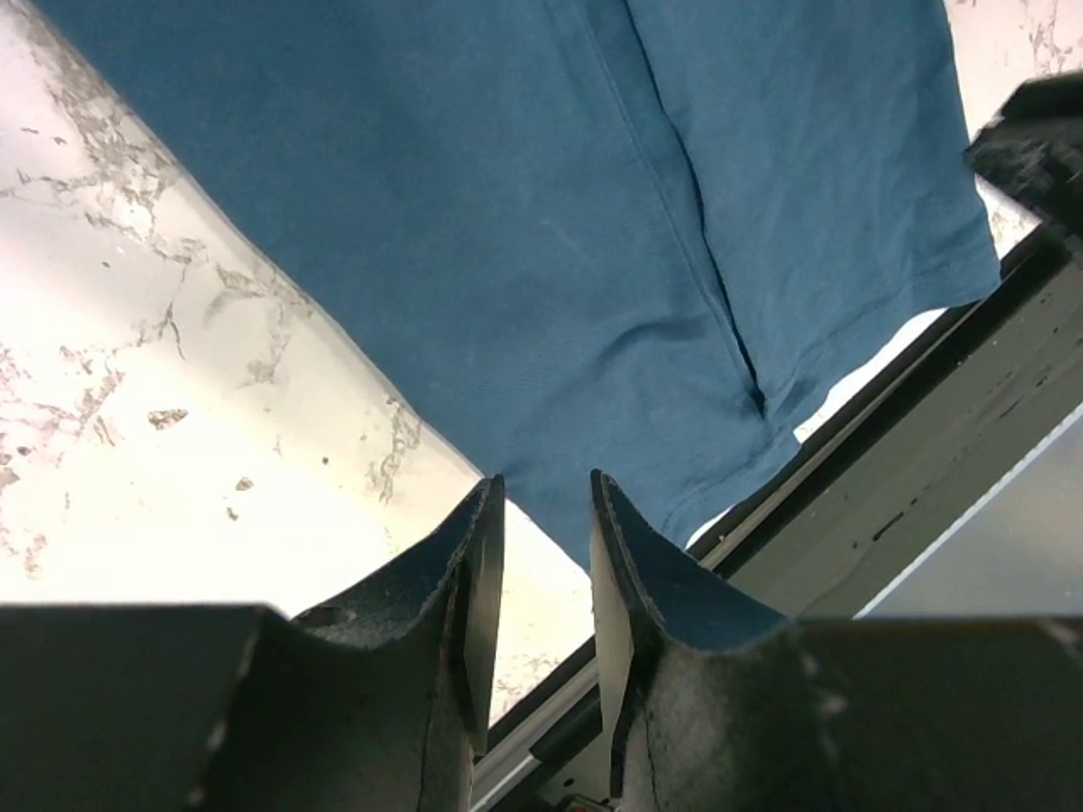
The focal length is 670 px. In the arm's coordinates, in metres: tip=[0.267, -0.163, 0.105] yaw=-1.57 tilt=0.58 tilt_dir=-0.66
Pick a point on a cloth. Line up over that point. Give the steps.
Cloth: at (615, 229)
Where the gripper would land: (444, 355)
Gap right in the picture ~ 0.063 m
Gap up in the picture ~ 0.038 m
Picture right, in the arm's axes = (cos(yaw), sin(yaw)) = (cos(-1.57), sin(-1.57)) = (0.001, -1.000)
Picture up, in the arm's axes = (-sin(yaw), cos(yaw)) = (1.000, 0.001)
Move = gap right * picture right + gap up * picture up = 0.063 * (0.001, -1.000) + 0.038 * (1.000, 0.001) = (0.038, -0.063) m
New position = tip + move = (0.267, -0.163) + (0.038, -0.063) = (0.305, -0.226) m
Distance to move = sqrt(0.038**2 + (-0.063)**2) = 0.074 m
Lined up to begin with (within 0.02 m)? 0.074 >= 0.02, so no
